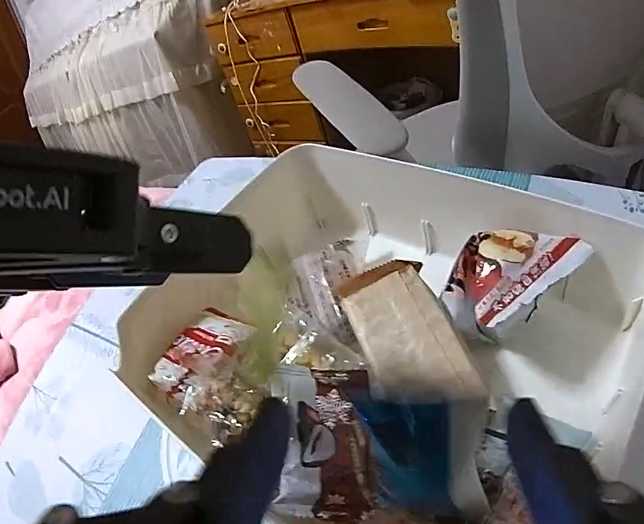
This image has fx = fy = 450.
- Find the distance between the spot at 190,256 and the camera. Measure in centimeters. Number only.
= 15.2
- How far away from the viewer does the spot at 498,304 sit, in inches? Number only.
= 9.6
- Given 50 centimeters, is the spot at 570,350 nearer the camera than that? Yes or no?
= yes
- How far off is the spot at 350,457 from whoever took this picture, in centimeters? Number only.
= 20.1
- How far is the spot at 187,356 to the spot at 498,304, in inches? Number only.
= 8.1
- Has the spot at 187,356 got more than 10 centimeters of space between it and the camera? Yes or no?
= yes
